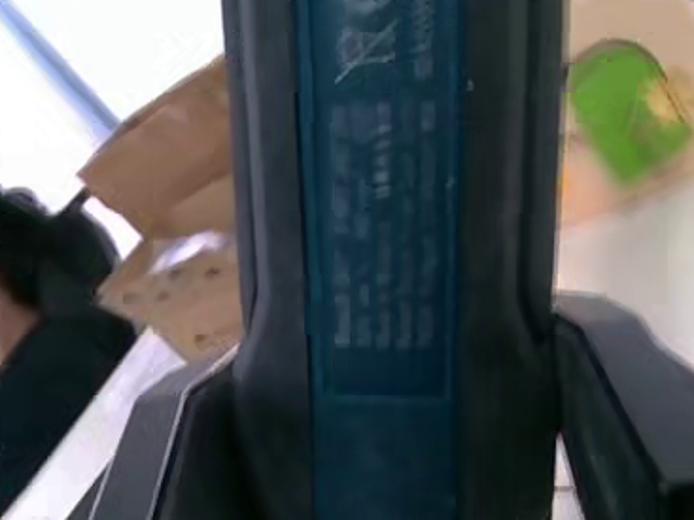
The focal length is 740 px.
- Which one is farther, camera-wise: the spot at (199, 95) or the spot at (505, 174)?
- the spot at (199, 95)
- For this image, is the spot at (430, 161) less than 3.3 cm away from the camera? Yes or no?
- no
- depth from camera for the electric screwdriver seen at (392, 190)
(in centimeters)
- 6.6 cm
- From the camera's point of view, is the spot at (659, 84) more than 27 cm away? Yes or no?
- yes
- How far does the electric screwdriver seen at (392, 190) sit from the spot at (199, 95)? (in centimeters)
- 60.2 cm
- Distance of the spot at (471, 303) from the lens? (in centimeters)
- 6.9 cm
